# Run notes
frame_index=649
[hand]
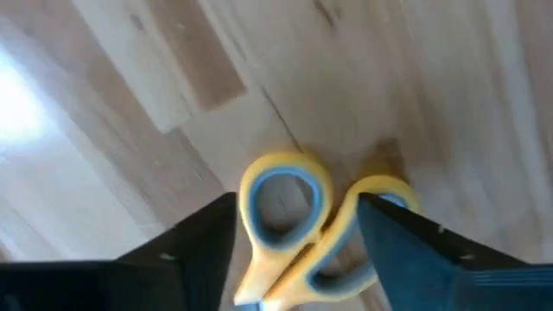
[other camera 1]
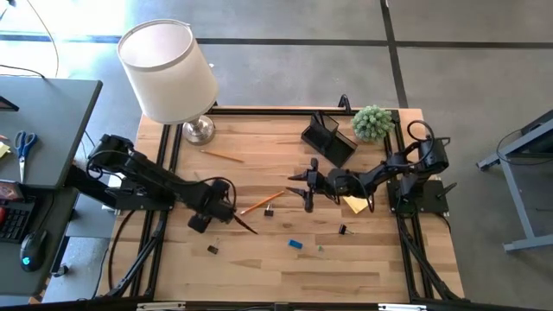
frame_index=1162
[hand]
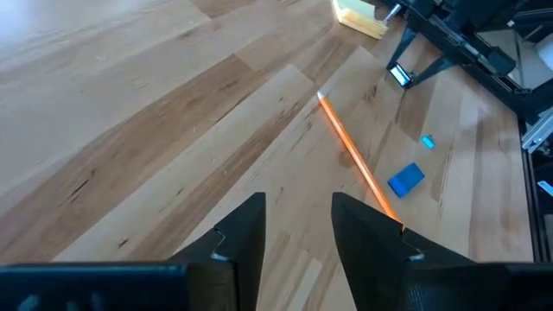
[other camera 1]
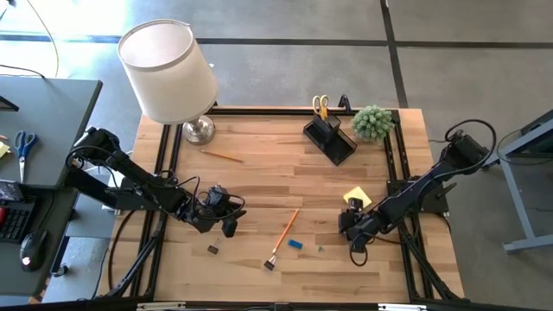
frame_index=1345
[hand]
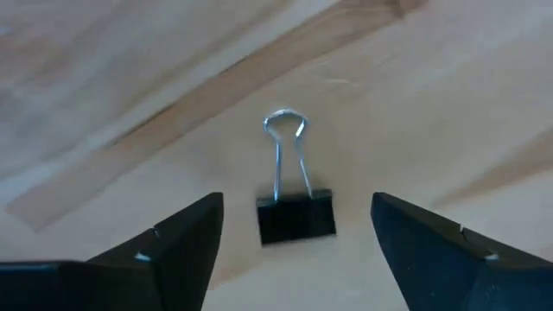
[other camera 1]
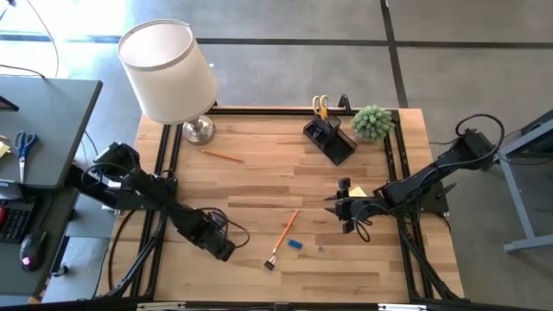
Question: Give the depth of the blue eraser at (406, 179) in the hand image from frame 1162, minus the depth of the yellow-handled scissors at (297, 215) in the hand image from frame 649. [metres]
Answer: 0.162 m

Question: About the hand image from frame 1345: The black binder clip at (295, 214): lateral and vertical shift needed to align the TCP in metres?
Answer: 0.002 m to the left, then 0.017 m down

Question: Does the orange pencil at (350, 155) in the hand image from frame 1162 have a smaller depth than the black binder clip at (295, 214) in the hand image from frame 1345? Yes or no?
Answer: no

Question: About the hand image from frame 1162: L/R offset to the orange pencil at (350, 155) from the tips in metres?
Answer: 0.061 m to the right

